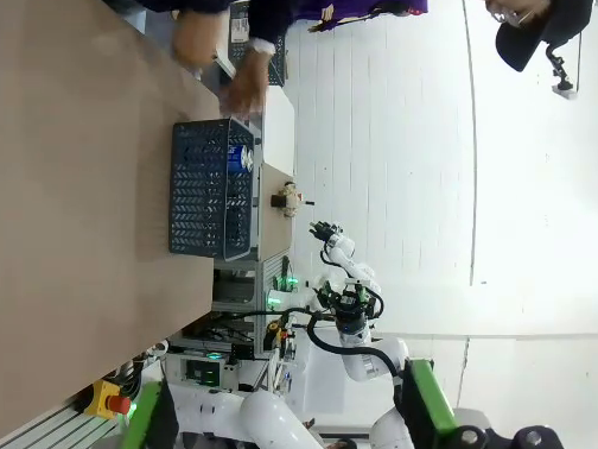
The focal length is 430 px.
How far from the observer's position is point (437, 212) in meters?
4.302

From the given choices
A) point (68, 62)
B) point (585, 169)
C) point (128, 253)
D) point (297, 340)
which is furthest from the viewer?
point (585, 169)

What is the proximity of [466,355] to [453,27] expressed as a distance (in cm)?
358.3

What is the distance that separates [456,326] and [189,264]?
3.900 meters

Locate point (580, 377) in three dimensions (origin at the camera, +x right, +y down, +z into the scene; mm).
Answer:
(3218, 1637, 3907)

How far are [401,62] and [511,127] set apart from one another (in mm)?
1375

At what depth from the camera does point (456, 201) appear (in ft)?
13.987

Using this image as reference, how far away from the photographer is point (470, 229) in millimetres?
4230

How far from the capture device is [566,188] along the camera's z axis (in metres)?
4.021

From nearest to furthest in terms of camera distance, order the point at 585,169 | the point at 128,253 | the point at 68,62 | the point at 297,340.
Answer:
the point at 68,62 → the point at 128,253 → the point at 297,340 → the point at 585,169

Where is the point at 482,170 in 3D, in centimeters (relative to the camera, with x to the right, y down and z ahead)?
(191.9, -58.8, 421.1)

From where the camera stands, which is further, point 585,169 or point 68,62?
point 585,169

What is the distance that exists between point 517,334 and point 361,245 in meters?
1.975

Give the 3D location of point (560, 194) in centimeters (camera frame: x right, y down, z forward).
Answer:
(281.4, -37.4, 403.7)

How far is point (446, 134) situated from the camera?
4288 millimetres

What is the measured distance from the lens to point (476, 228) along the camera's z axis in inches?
166.06

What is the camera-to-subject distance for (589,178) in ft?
13.002

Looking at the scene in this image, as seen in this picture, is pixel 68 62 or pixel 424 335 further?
pixel 424 335

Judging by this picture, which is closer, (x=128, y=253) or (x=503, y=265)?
(x=128, y=253)

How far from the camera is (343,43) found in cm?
450.4

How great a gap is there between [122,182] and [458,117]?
424.1 centimetres

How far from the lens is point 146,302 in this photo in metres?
0.776

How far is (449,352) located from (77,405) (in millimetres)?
4181
